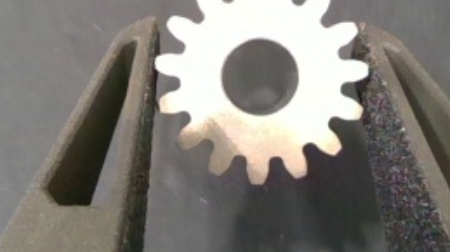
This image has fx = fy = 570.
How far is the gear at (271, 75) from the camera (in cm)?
11.2
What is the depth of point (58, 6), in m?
0.18
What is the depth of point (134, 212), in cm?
7.9
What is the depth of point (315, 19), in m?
0.11
